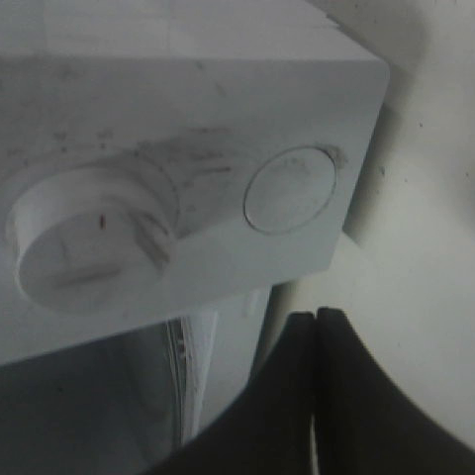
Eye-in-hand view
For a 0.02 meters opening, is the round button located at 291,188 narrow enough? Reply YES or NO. NO
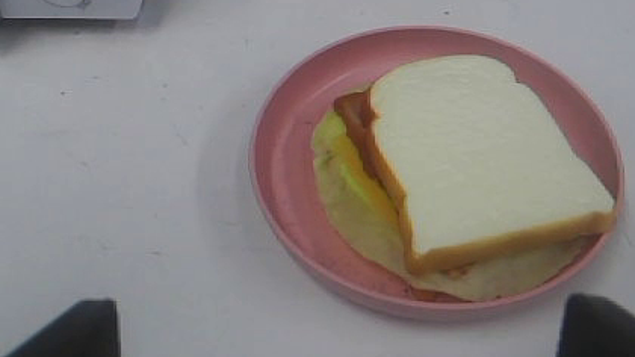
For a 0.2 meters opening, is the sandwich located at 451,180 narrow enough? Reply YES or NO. YES
